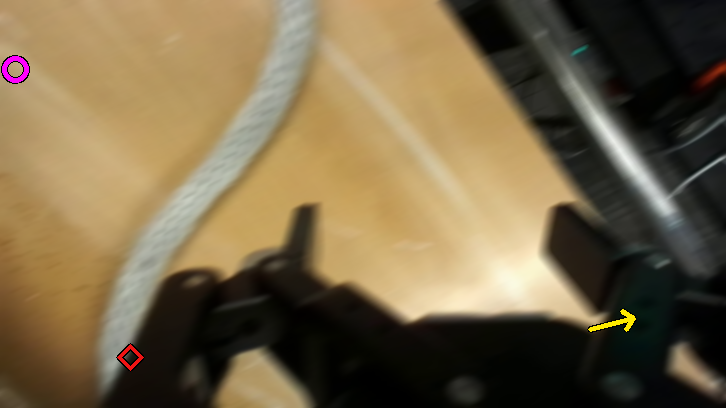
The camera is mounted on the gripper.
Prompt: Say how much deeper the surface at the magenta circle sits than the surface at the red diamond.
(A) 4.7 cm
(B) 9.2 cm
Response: (B)

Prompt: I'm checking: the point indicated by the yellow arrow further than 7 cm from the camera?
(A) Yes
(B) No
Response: (A)

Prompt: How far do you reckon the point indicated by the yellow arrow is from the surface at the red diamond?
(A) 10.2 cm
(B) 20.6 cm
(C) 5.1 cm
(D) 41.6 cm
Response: (A)

